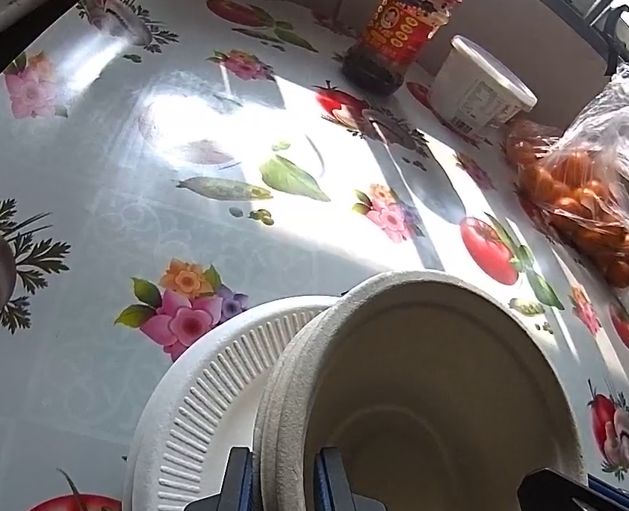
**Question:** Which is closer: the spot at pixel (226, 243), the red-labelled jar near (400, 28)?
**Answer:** spot at pixel (226, 243)

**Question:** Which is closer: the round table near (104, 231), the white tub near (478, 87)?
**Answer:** round table

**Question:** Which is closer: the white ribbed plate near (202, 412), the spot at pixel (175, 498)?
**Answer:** spot at pixel (175, 498)

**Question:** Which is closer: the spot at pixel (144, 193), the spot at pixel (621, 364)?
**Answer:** spot at pixel (144, 193)

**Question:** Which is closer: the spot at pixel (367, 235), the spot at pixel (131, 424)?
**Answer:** spot at pixel (131, 424)

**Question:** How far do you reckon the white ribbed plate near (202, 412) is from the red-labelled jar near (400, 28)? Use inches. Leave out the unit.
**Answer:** 15.5

